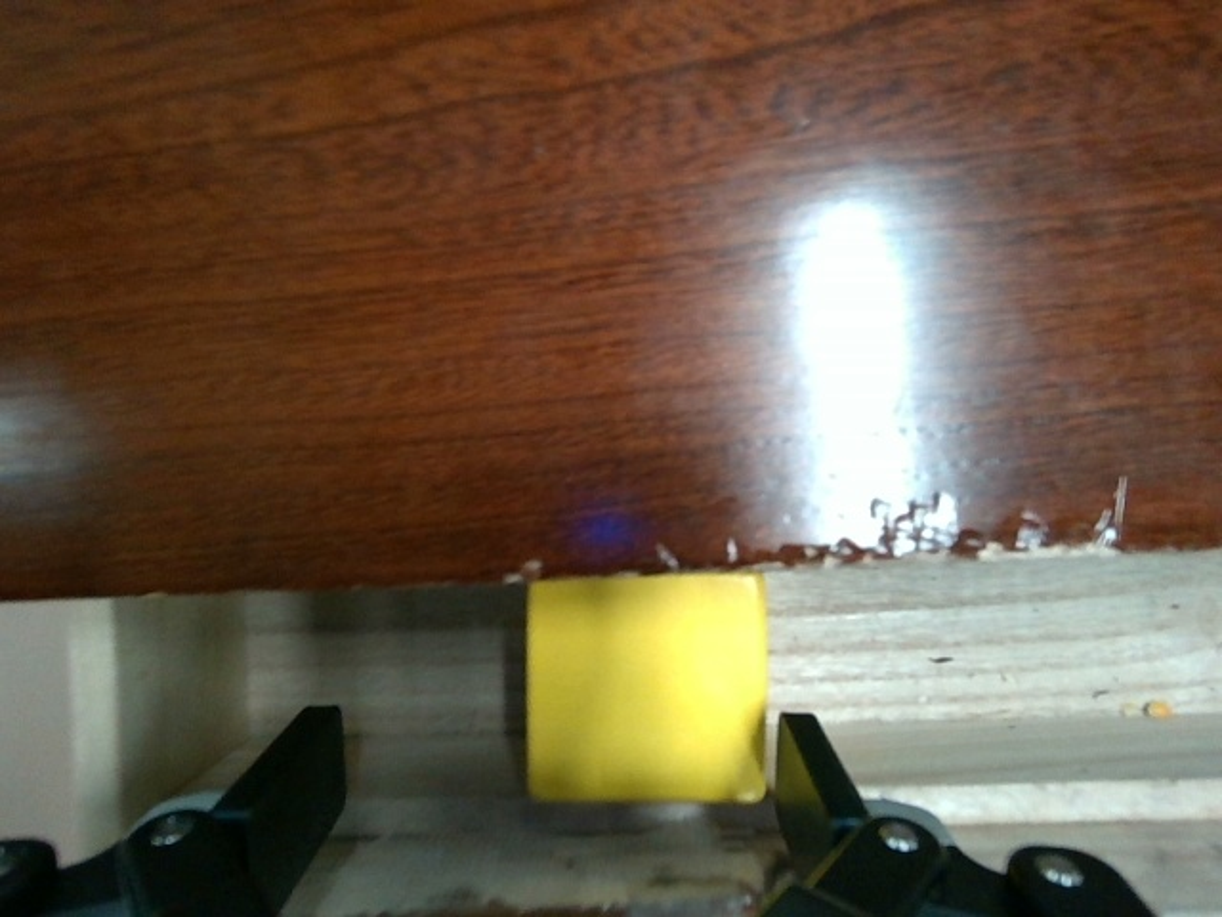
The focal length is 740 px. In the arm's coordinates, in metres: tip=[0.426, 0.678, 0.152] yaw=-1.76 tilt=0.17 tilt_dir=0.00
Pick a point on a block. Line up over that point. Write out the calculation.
Block: pixel (646, 688)
Going straight down, the gripper lands at: (567, 730)
Offset right in the image ≈ 0.018 m
Offset up in the image ≈ 0.012 m
Image right, in the arm's axes = (cos(yaw), sin(yaw)) = (cos(-1.76), sin(-1.76)) = (-0.188, -0.982)
Image up, in the arm's axes = (-sin(yaw), cos(yaw)) = (0.982, -0.188)
Move = offset right × image right + offset up × image up = 0.018 × (-0.188, -0.982) + 0.012 × (0.982, -0.188) = (0.008, -0.020) m
Target = tip + move = (0.426, 0.678) + (0.008, -0.020) = (0.434, 0.658) m
Distance to move = √(0.008² + (-0.020)²) = 0.022 m
Lined up to begin with (within 0.02 m)? 0.022 ≥ 0.02, so no
